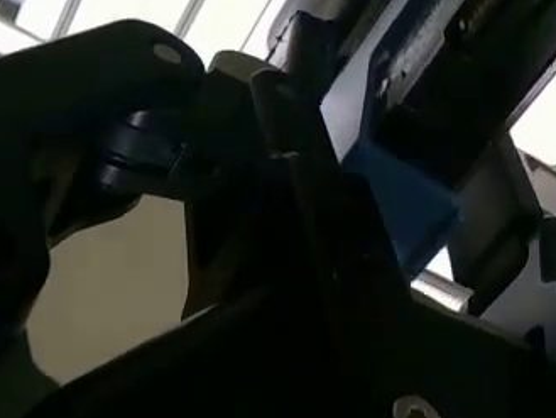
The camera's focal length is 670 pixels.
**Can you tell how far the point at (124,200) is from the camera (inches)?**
4 inches

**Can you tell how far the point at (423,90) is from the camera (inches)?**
4 inches

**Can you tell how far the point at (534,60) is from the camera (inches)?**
4 inches

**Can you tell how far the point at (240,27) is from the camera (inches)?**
10 inches

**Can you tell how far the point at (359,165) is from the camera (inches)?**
4 inches

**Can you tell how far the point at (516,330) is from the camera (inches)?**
4 inches

